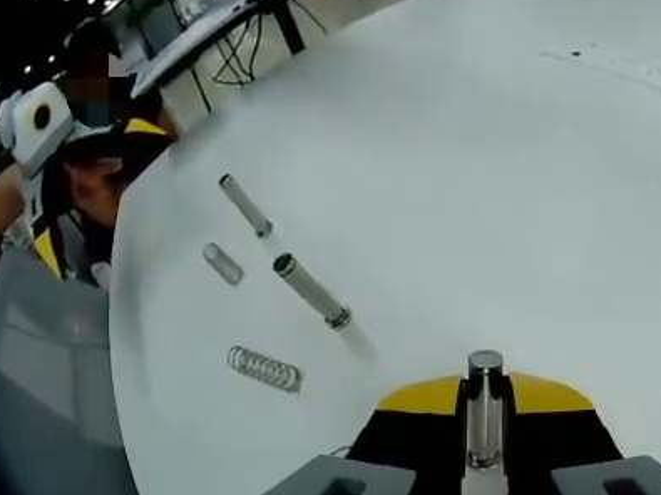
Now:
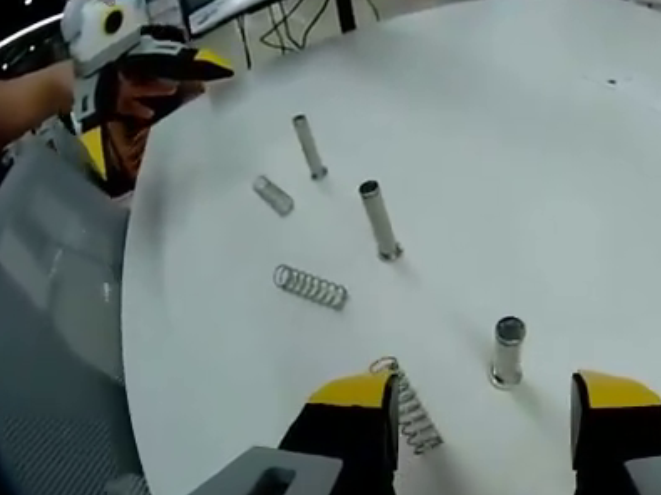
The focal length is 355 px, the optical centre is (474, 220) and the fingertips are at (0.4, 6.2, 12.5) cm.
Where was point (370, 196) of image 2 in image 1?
[288, 272]
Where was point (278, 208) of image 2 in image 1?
[229, 278]
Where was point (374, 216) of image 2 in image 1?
[303, 289]
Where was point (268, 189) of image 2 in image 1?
[218, 258]
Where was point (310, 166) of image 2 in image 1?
[252, 224]
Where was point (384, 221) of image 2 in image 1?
[318, 290]
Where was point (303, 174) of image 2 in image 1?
[249, 234]
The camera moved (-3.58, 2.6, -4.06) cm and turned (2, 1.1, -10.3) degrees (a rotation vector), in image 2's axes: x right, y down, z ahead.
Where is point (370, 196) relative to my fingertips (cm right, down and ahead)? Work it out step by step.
Match in image 1: (288, 272)
Lens distortion: too large to triangulate
Depth ≈ 18.3 cm
Right of the camera ≈ -5.5 cm
Down from the camera ≈ -1.3 cm
From the fingertips = (right, down, depth) - fingertips = (-5.5, -1.3, 18.3) - (0.4, 6.2, 12.5) = (-5.9, -7.5, 5.8) cm
Would closing now pinch that exact spot? no
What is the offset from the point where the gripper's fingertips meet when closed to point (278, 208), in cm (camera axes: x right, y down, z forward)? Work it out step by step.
Match in image 1: (229, 278)
Lens distortion: too large to triangulate
Depth ≈ 25.2 cm
Right of the camera ≈ -15.6 cm
Down from the camera ≈ -1.0 cm
From the fingertips = (right, down, depth) - fingertips = (-15.6, -1.0, 25.2) - (0.4, 6.2, 12.5) = (-16.0, -7.2, 12.7) cm
Would closing now pinch that exact spot? no
